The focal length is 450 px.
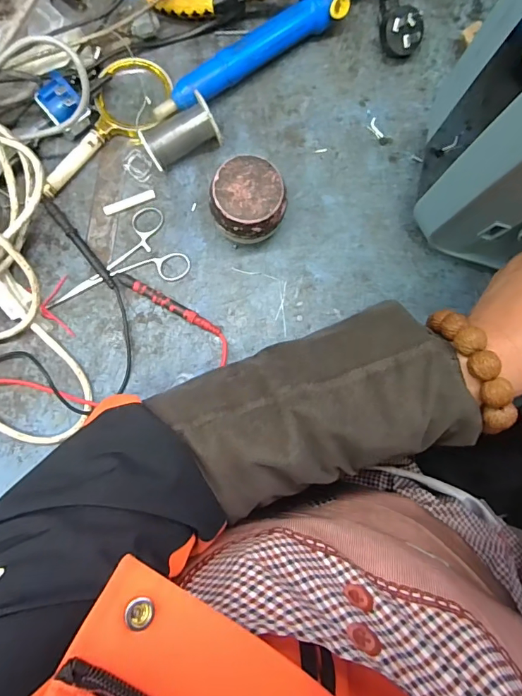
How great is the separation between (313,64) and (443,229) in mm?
212

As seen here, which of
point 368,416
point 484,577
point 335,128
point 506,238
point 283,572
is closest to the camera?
point 283,572

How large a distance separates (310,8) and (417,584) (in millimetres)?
461

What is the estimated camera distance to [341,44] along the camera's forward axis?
423mm

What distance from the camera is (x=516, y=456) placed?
20.66 inches

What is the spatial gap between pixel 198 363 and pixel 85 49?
29.4 cm

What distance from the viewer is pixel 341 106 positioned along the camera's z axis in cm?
41.8

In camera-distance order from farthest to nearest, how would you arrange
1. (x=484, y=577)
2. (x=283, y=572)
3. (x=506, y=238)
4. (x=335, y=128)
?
1. (x=335, y=128)
2. (x=484, y=577)
3. (x=506, y=238)
4. (x=283, y=572)

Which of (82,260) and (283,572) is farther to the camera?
(82,260)

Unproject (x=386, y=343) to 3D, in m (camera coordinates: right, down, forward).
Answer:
(0.079, -0.003, 0.283)

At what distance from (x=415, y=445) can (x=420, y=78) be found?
0.35 meters

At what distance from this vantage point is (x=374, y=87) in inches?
16.57

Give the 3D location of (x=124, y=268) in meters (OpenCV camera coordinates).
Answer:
(-0.120, -0.070, 0.394)

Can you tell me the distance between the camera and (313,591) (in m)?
0.24

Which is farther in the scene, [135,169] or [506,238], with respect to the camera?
[135,169]

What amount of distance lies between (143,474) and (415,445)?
0.17 m

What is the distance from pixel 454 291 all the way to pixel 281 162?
196 mm

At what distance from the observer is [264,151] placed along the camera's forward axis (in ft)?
1.35

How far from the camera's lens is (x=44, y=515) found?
0.23 m

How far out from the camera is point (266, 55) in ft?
1.30

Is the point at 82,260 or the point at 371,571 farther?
the point at 82,260

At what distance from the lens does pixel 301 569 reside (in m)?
0.25

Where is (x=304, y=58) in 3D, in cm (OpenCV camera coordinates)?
(4.1, -27.1, 42.1)
